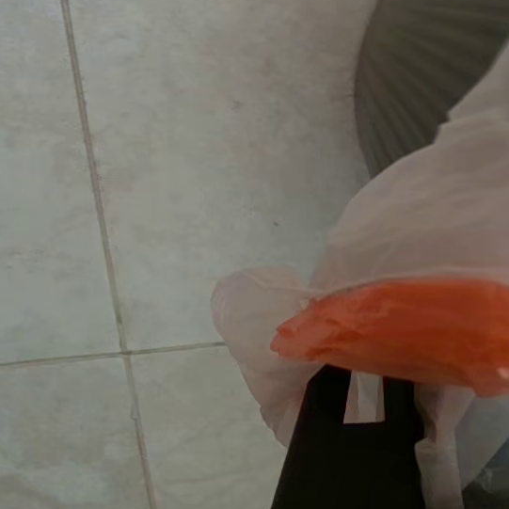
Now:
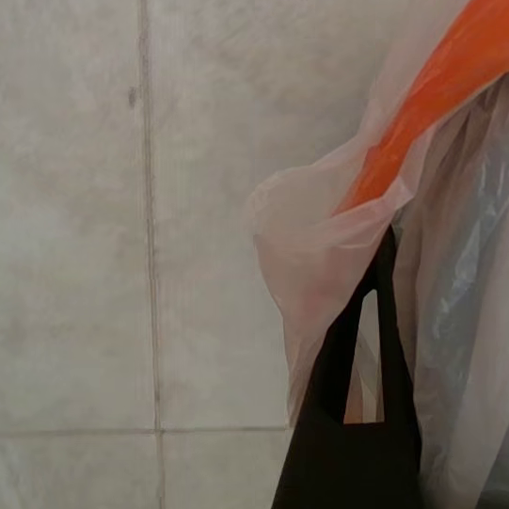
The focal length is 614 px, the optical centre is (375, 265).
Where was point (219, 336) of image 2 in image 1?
[178, 250]
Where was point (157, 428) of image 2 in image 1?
[123, 350]
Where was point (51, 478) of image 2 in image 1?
[17, 409]
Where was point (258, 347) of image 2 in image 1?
[221, 259]
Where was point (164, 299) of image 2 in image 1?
[112, 215]
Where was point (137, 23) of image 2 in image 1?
out of view
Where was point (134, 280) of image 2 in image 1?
[76, 196]
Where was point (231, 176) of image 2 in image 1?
[173, 72]
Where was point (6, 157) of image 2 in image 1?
out of view
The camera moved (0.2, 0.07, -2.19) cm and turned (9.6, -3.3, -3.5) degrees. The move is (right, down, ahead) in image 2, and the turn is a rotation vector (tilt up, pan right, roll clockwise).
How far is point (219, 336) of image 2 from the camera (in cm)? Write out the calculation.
Match in image 1: (178, 250)
Lens distortion: small
With the camera's turn undone = (178, 250) rotated by (-9.6, 3.3, 3.5) degrees = (213, 342)
Parallax in x = 213 - 219 = -6 px, too small to triangulate
Estimated depth ≈ 35.7 cm
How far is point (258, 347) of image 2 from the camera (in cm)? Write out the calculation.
Match in image 1: (221, 259)
Lens distortion: small
With the camera's turn undone = (221, 259) rotated by (-9.6, 3.3, 3.5) degrees = (254, 354)
Parallax in y = 354 - 347 = 7 px, too small to triangulate
Estimated depth ≈ 36.2 cm
